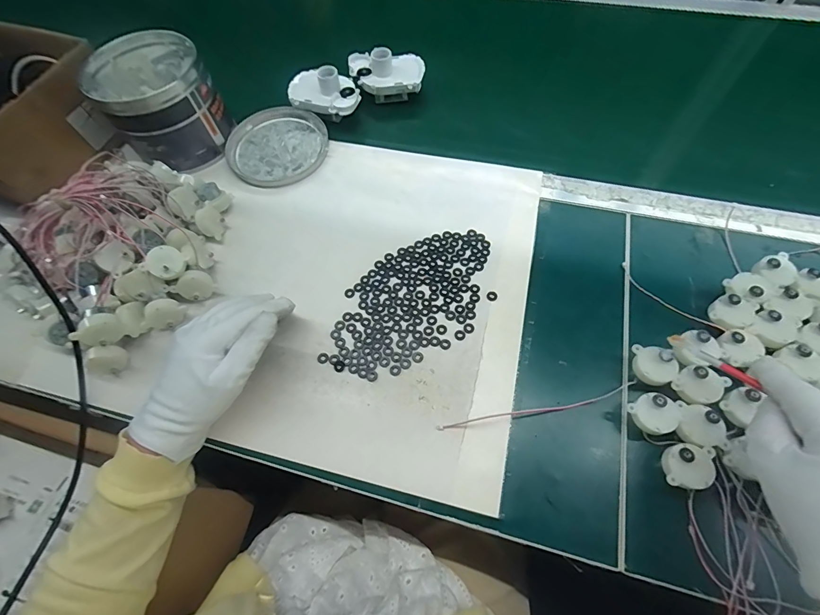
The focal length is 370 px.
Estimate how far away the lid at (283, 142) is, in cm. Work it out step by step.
Opposite edges: (225, 147), (329, 147)
True size ≈ 13.9 cm
Size in pixels = 329 - 225 = 104 px
Distance from the camera = focal length × true size / size in pixels = 370 × 13.9 / 104 = 49.5 cm
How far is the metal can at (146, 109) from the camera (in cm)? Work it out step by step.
Opposite edges: (111, 40), (220, 157)
True size ≈ 20.4 cm
Size in pixels = √((220 - 111)² + (157 - 40)²) = 160 px
Distance from the camera = focal length × true size / size in pixels = 370 × 20.4 / 160 = 47.2 cm
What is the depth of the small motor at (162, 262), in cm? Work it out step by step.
Opposite edges: (143, 262), (187, 262)
True size ≈ 4.4 cm
Size in pixels = 187 - 143 = 44 px
Distance from the camera = focal length × true size / size in pixels = 370 × 4.4 / 44 = 37.0 cm
